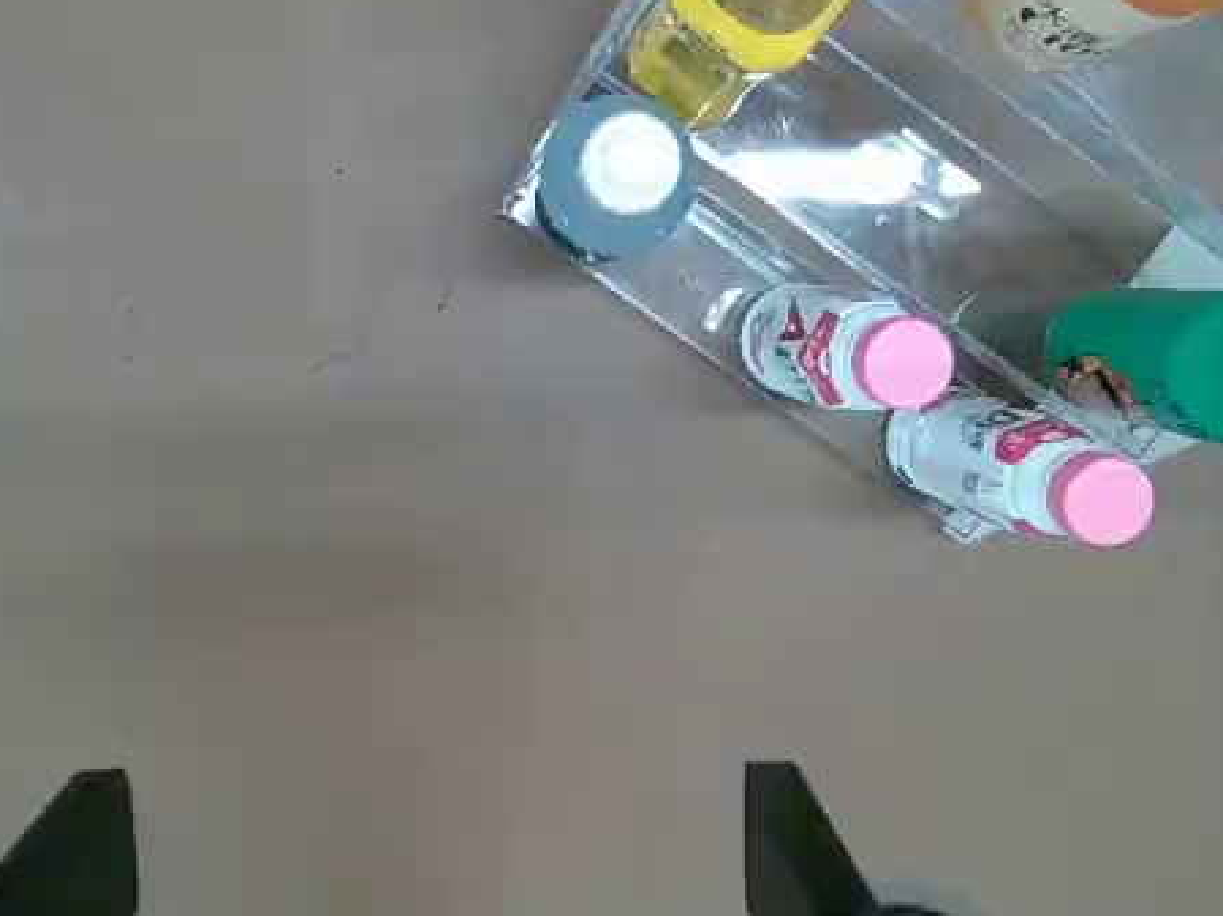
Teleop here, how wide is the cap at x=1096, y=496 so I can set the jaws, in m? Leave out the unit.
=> 0.043
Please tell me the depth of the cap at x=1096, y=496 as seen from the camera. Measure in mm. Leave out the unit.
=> 453
